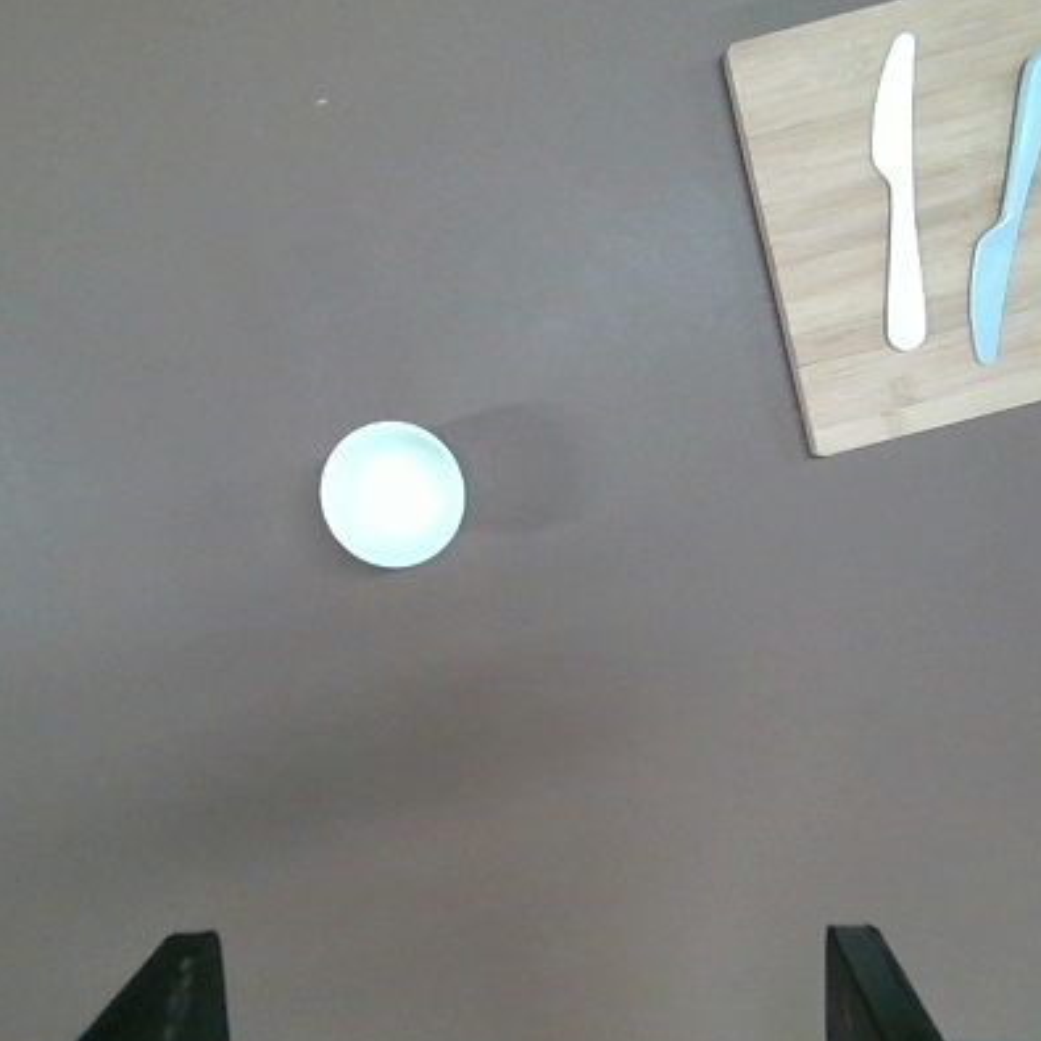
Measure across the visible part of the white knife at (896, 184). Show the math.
Actual size: about 16.7 cm
Endpoints: (890, 46), (905, 349)
Size in pixels = sqrt((905 - 890)^2 + (349 - 46)^2) = 303 px
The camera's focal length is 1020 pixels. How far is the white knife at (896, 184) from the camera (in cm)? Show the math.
Distance = focal length * actual size / size in pixels = 1020 * 16.7 / 303 = 56.2 cm
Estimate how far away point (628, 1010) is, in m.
0.674
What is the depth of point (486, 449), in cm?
61.2
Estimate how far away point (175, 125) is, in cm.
57.6
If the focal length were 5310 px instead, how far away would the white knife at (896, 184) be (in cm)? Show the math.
Distance = focal length * actual size / size in pixels = 5310 * 16.7 / 303 = 292.7 cm
